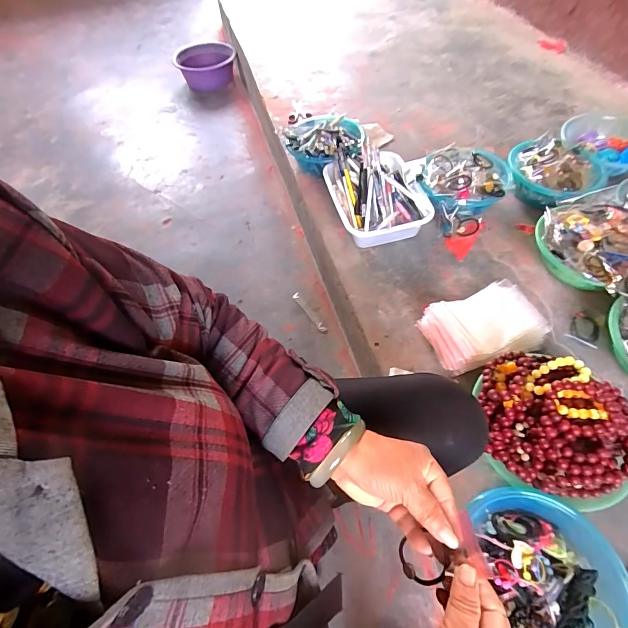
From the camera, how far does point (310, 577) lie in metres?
0.32

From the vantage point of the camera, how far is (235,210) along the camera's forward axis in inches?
51.84

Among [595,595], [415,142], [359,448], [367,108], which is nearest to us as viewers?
[359,448]

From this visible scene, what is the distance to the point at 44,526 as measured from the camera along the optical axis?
14.1 cm

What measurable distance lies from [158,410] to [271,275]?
2.860ft

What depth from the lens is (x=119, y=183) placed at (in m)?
1.52

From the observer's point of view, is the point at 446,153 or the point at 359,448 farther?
the point at 446,153

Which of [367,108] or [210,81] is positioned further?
[210,81]

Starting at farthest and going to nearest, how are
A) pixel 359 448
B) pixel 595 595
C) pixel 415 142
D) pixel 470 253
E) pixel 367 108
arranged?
pixel 367 108, pixel 415 142, pixel 470 253, pixel 595 595, pixel 359 448

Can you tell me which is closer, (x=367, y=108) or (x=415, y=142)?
(x=415, y=142)

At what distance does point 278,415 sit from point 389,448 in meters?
0.10

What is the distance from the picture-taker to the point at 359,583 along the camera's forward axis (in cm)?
69.7

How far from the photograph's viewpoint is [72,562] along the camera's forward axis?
147mm

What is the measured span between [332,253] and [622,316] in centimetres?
58.8

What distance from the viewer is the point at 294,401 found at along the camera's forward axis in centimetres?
34.4

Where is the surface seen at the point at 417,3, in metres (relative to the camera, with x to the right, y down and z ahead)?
(0.508, -1.518, 1.798)

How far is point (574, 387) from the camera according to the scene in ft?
1.72

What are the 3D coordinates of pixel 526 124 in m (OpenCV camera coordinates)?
(0.670, -0.600, 1.161)

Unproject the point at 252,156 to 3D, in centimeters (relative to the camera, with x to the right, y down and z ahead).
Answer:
(-25.4, -64.7, 150.9)

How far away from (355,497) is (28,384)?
0.28 meters

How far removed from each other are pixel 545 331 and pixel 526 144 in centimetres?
52.8

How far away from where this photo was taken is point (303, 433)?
0.33 metres

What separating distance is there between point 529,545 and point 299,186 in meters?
0.96
